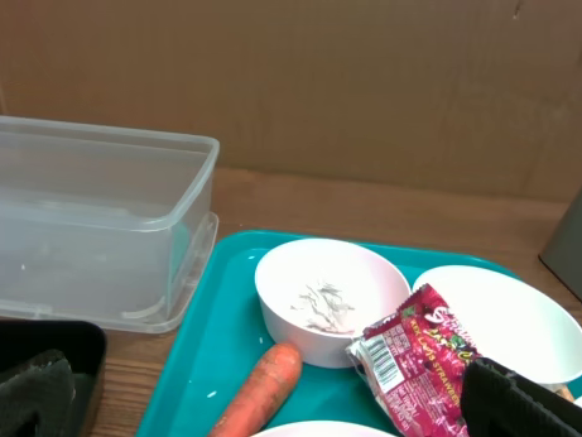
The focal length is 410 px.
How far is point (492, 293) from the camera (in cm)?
34.0
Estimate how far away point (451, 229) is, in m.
0.503
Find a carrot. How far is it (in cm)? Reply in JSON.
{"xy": [261, 398], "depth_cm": 25.0}
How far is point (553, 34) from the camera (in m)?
0.494
